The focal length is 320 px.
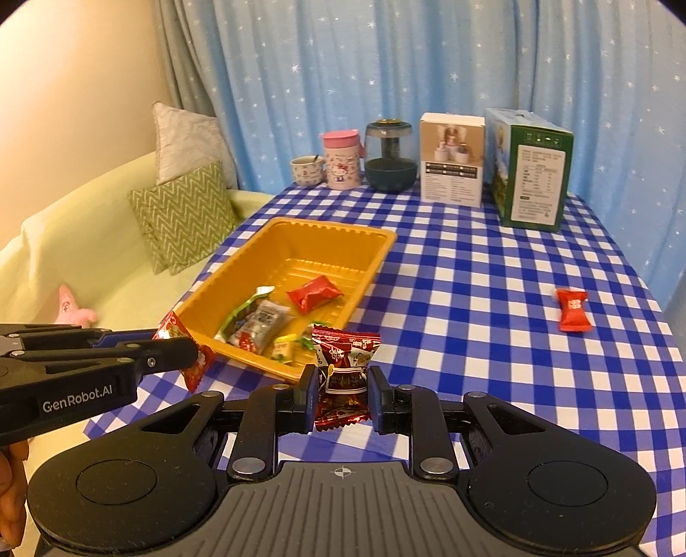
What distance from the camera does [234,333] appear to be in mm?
393

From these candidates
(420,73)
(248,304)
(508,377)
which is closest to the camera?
(508,377)

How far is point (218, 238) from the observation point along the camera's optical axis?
1284 mm

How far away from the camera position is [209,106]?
132.0cm

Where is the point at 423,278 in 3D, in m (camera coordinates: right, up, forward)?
(0.122, 0.027, 0.473)

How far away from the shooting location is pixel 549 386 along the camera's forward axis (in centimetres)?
30.1

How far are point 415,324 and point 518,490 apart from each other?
0.36 meters

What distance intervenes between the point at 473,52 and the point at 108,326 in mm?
1467

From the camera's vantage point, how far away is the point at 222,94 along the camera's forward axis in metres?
1.17

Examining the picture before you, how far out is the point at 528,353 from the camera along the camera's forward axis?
0.34 meters

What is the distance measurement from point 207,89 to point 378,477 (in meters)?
1.64

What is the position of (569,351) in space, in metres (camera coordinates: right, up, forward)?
(0.288, -0.071, 0.329)

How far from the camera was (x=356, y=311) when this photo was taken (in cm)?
43.6

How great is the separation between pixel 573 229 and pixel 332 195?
0.56m

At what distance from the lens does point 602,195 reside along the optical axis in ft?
2.15

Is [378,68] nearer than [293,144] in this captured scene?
Yes

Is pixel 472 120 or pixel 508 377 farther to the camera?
pixel 472 120

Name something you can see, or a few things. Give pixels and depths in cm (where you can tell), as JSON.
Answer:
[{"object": "dark red candy", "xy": [345, 372], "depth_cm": 13.6}, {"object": "checked worktop", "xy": [493, 308], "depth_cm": 40.8}, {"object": "orange tray", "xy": [377, 253]}]
